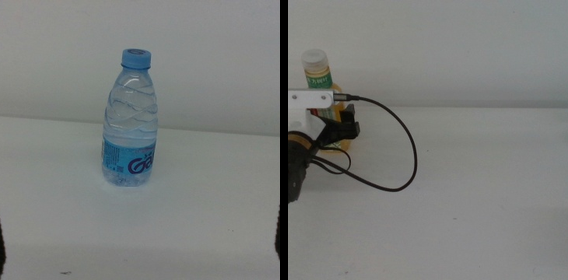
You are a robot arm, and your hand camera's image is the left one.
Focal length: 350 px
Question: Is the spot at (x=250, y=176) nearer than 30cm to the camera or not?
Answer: no

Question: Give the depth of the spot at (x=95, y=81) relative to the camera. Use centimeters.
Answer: Roughly 61.3cm.

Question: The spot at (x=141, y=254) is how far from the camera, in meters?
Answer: Its depth is about 0.353m.

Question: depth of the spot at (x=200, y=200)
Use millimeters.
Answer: The spot at (x=200, y=200) sits about 447mm away.

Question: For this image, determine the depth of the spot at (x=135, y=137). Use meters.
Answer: It's roughly 0.391m from the lens.

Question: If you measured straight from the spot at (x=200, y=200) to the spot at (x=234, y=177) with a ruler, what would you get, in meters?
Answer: Looks like 0.088m.

